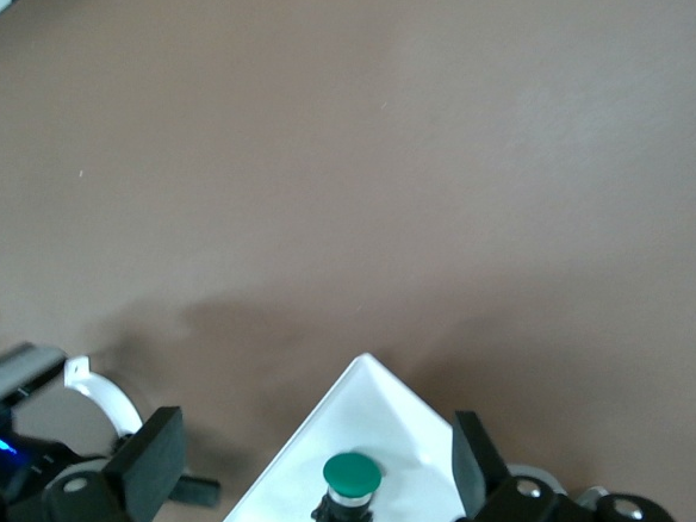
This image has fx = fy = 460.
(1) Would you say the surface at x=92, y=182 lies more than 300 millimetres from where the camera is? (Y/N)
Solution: Y.
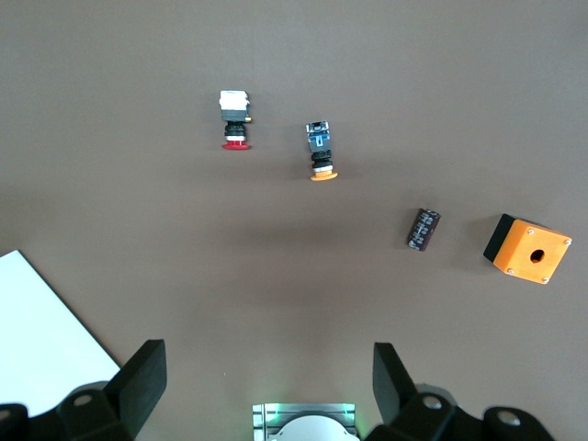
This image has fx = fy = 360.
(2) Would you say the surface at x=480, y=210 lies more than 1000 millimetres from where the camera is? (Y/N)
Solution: N.
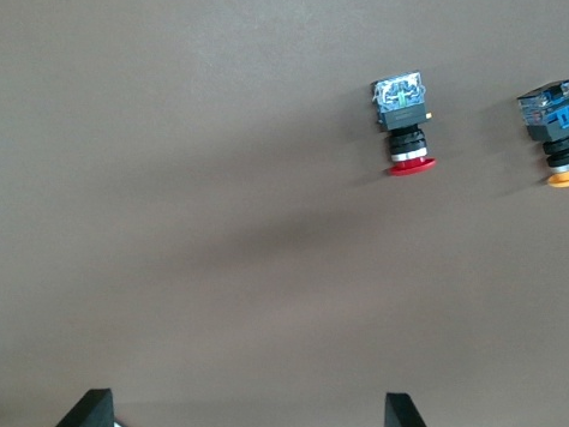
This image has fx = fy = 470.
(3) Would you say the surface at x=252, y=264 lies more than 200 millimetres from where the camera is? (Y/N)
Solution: Y.
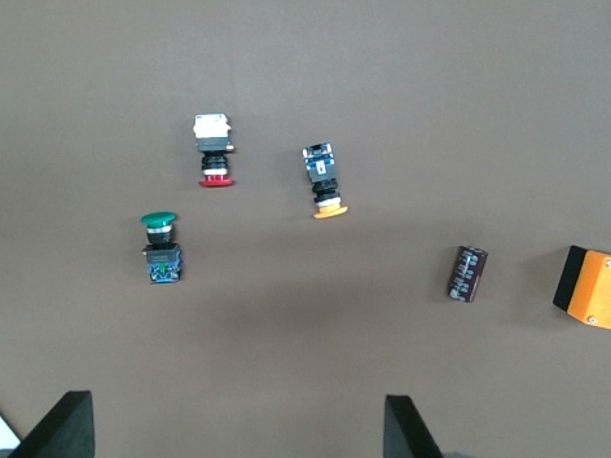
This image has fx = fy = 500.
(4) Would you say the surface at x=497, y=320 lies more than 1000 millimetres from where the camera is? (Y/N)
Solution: N.
